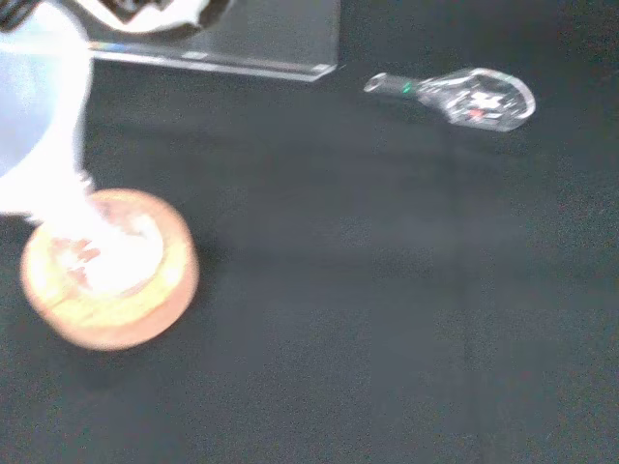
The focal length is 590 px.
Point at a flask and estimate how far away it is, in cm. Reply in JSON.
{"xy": [464, 94], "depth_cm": 39.2}
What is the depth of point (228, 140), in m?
0.374
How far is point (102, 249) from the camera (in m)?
0.284
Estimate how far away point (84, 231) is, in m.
0.263
